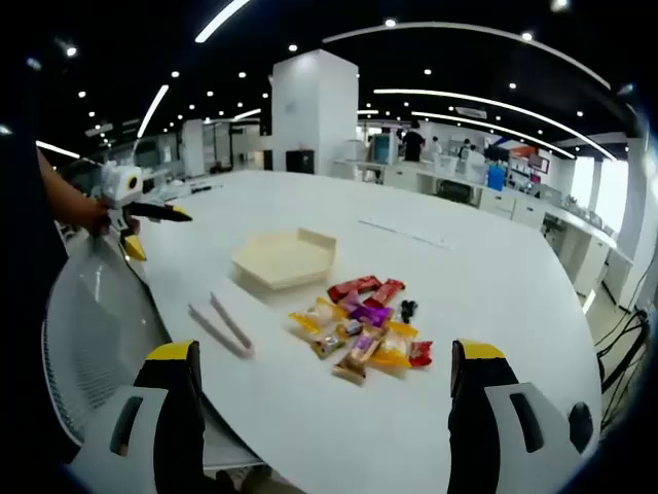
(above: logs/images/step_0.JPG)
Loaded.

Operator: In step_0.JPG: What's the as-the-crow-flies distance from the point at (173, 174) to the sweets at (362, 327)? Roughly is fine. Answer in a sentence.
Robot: The point at (173, 174) and the sweets at (362, 327) are 6.4m apart.
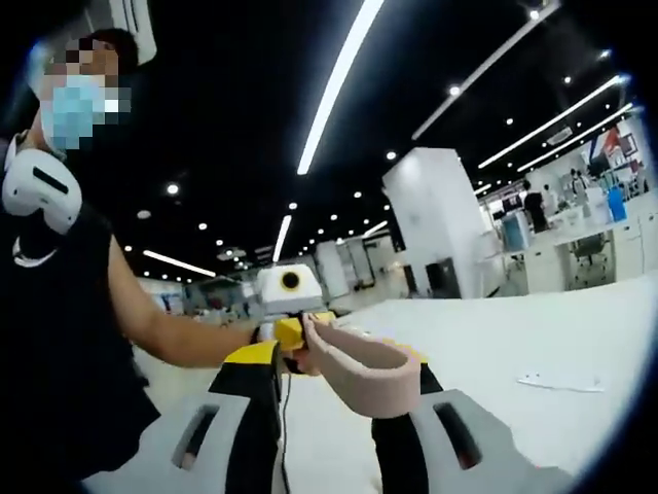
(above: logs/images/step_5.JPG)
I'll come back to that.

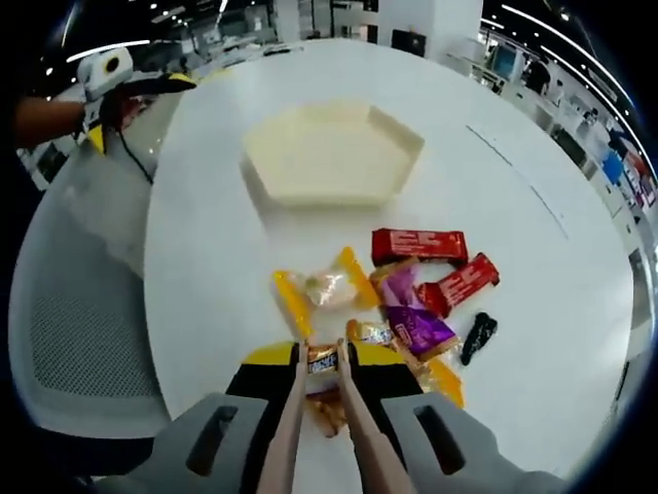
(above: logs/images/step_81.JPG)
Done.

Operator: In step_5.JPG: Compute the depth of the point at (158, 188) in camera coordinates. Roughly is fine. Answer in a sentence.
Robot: The distance from the camera to the point at (158, 188) is 2.4m.
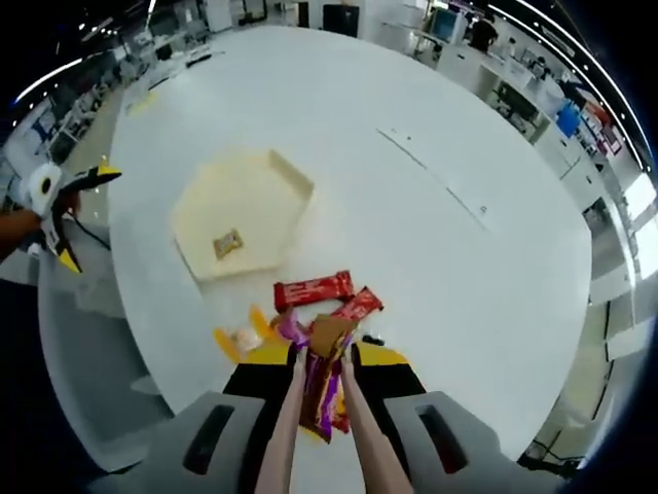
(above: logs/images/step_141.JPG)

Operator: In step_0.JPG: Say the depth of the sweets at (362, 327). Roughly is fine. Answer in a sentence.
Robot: The camera's distance to the sweets at (362, 327) comes out to 0.3m.
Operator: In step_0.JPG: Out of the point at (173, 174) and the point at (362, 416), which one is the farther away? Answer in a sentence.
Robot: Given the point at (173, 174) and the point at (362, 416), the farther one from the lens is the point at (173, 174).
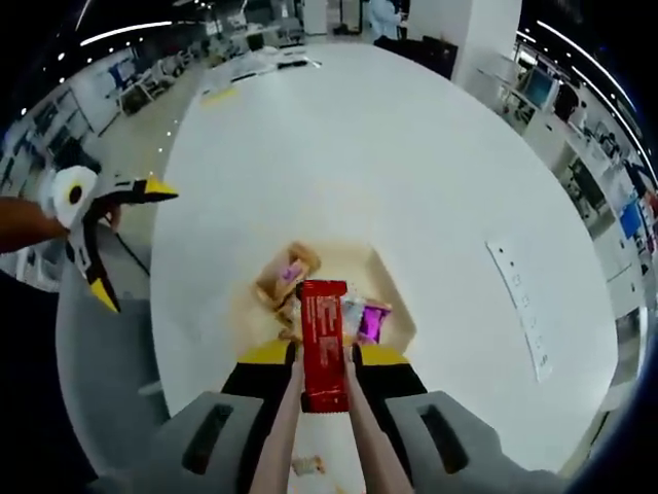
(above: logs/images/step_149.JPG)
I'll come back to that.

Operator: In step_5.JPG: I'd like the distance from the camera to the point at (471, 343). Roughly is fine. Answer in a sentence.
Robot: Seen from the camera, the point at (471, 343) lies at a depth of 0.6m.
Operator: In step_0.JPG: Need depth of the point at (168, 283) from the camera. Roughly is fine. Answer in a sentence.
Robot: The distance from the camera to the point at (168, 283) is 0.4m.
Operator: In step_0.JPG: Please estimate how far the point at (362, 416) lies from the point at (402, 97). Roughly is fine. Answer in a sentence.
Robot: distance from the point at (362, 416) to the point at (402, 97) is roughly 6.7m
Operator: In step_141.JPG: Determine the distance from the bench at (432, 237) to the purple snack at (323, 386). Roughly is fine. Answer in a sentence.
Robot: Between the bench at (432, 237) and the purple snack at (323, 386), the distance is 0.3m.
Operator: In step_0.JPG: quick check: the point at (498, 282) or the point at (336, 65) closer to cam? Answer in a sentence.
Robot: For the point at (498, 282) versus the point at (336, 65), closer to the camera is the point at (498, 282).
